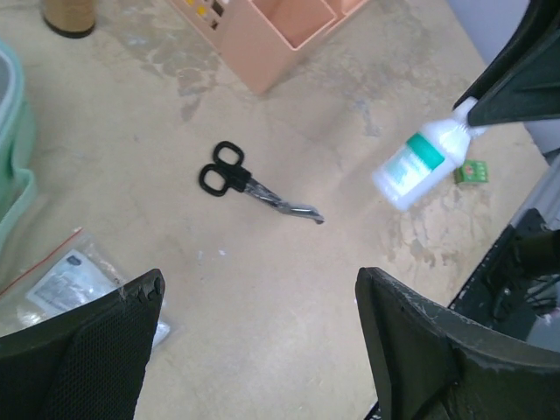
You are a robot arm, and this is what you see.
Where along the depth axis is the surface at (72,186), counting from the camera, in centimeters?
Close to 32.4 centimetres.

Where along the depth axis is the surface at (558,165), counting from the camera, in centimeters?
Close to 69.9 centimetres.

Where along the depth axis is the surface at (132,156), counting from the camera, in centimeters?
Close to 35.5 centimetres.

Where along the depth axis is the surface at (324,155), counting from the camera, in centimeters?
Close to 45.7 centimetres.

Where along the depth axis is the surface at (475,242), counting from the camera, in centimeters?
Close to 54.4 centimetres.

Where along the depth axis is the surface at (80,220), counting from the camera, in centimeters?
Close to 32.1 centimetres.

